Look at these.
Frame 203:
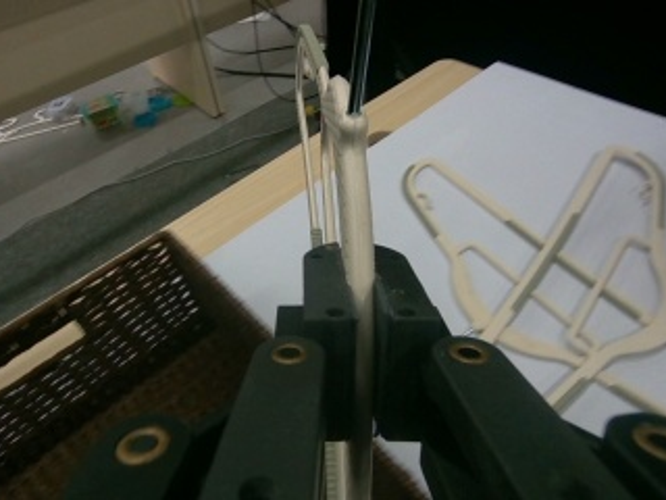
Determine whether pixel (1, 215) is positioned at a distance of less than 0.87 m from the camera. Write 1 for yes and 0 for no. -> 0
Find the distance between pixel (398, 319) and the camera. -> 0.08 m.
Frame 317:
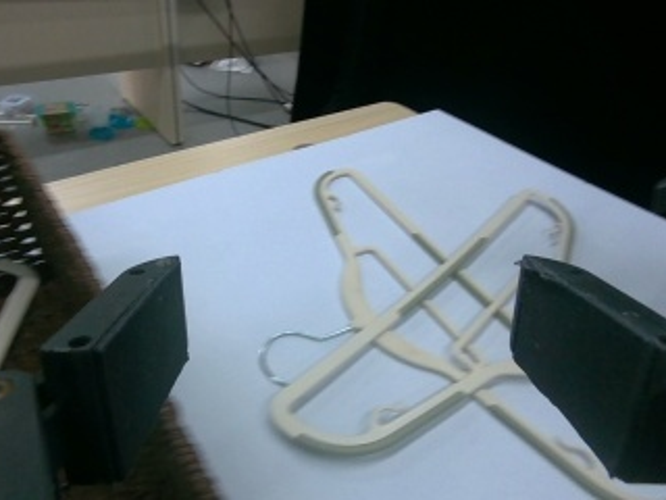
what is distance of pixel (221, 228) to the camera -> 0.43 m.
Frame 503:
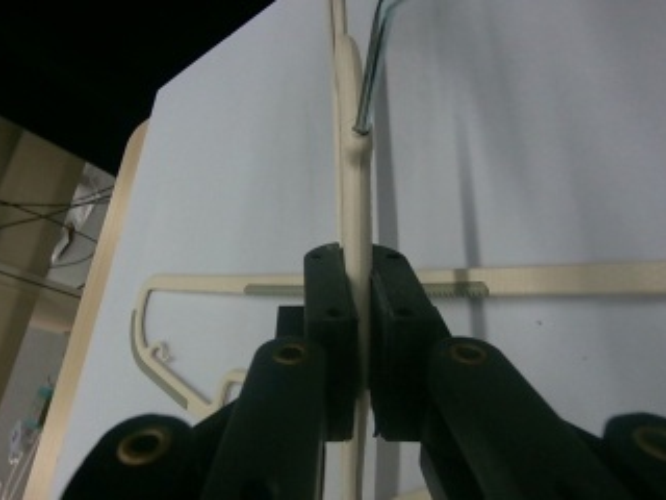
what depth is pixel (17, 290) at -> 1.40 m.
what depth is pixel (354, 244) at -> 0.10 m.
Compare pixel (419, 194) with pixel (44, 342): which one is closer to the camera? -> Pixel (419, 194).
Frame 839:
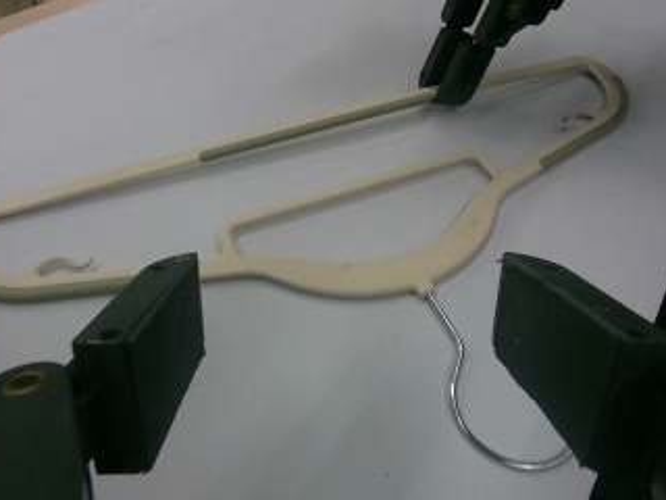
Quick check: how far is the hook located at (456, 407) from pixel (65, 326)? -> 0.17 m.
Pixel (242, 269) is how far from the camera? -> 0.21 m.
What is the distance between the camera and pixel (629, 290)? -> 0.21 m.
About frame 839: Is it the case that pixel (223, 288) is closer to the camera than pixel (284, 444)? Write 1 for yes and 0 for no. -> 0
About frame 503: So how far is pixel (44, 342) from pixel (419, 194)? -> 2.23 m.
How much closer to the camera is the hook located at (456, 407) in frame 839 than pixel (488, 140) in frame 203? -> 0.41 m.
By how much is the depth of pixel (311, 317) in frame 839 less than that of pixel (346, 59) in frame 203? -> 1.34 m.
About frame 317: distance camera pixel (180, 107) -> 1.71 m.
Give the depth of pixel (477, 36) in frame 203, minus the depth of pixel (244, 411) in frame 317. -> 0.95 m.
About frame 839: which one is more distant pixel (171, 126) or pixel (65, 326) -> Pixel (171, 126).
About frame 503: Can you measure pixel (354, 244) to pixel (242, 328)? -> 0.20 m.
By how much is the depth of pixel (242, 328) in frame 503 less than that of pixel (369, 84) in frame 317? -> 1.21 m.
